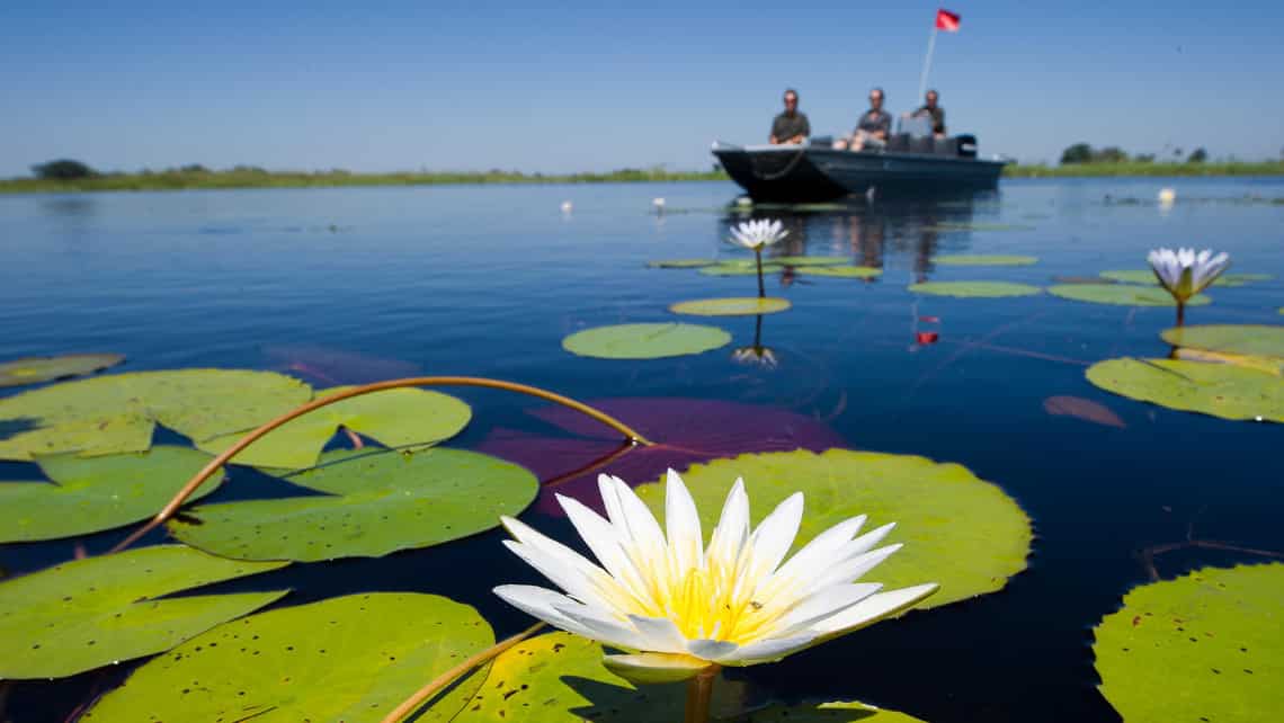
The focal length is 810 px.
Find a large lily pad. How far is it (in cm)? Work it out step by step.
Location: (883, 492)
Endpoints: (638, 488), (1026, 546)
Apparent size = sqrt((1026 - 638)^2 + (546 - 488)^2) = 392 px
Actual size: about 18.4 cm
Distance from the camera = focal length * actual size / apparent size = 810 * 18.4 / 392 = 38.0 cm
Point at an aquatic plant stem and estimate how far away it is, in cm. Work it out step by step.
Location: (359, 392)
Endpoints: (113, 550), (630, 427)
Apparent size = sqrt((630 - 113)^2 + (550 - 427)^2) = 531 px
Actual size: about 26.6 cm
Distance from the camera = focal length * actual size / apparent size = 810 * 26.6 / 531 = 40.6 cm
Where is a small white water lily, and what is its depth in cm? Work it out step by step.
Location: (703, 582)
Endpoints: (495, 589), (934, 589)
Apparent size = 934 - 495 = 439 px
Actual size: about 12.4 cm
Distance from the camera = focal length * actual size / apparent size = 810 * 12.4 / 439 = 22.9 cm
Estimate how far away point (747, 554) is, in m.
0.240
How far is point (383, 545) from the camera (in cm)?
37.1
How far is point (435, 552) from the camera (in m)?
0.390
